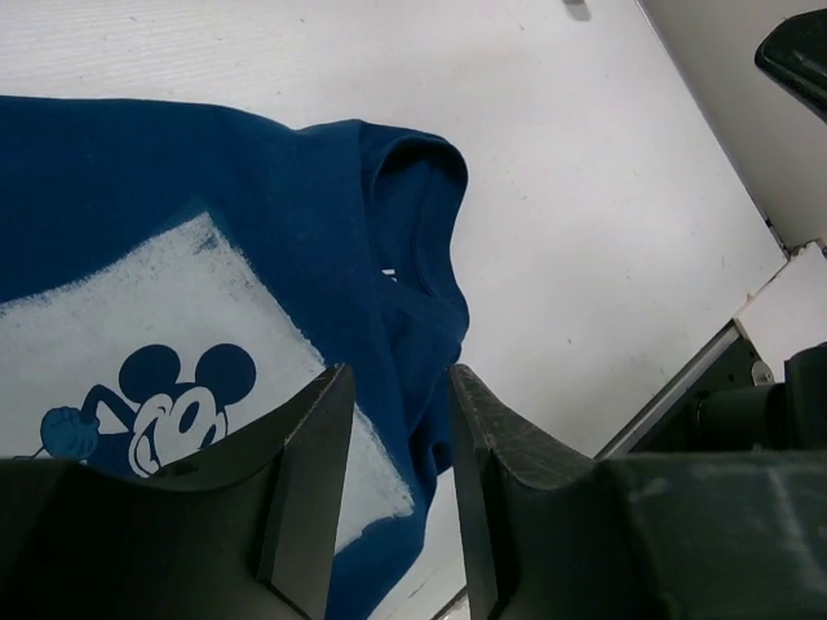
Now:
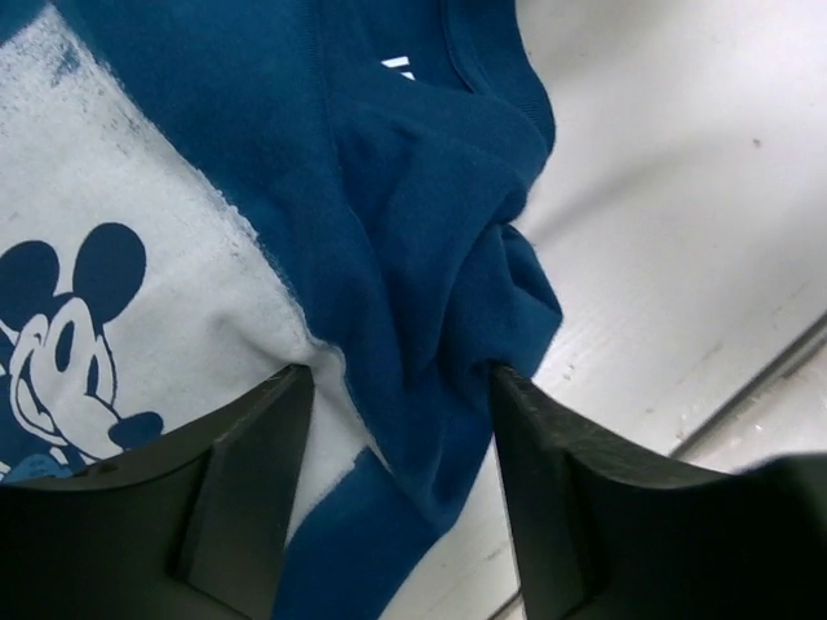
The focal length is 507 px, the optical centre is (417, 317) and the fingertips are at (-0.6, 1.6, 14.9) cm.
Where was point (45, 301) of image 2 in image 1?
[168, 386]
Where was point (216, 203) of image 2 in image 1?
[296, 337]
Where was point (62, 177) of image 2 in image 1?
[188, 308]
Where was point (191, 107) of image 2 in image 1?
[292, 279]
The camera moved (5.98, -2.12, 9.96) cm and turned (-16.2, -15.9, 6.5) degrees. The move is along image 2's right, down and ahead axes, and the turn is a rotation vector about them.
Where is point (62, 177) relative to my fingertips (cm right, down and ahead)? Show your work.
Same point in image 1: (188, 308)
Lens distortion: small
Without the rotation = (188, 308) rotated by (16.2, 15.9, -6.5) degrees = (330, 184)
Disparity in x = 330 - 62 = 268 px
Pixels from centre = 330 - 417 = -87 px
Depth = (focal length · move right - pixels from centre · move ahead) / disparity = (507 · 5.98 - (-87) · 9.96) / 268 = (3031.86 - (-866.52)) / 268 = 3898.38 / 268 = 14.5 cm
Right of the camera ≈ -10.3 cm
Down from the camera ≈ -4.1 cm
Offset = (right, down, depth) - fingertips = (-10.3, -4.1, 14.5) - (-0.6, 1.6, 14.9) = (-9.7, -5.7, -0.4) cm
Between the fingers? no
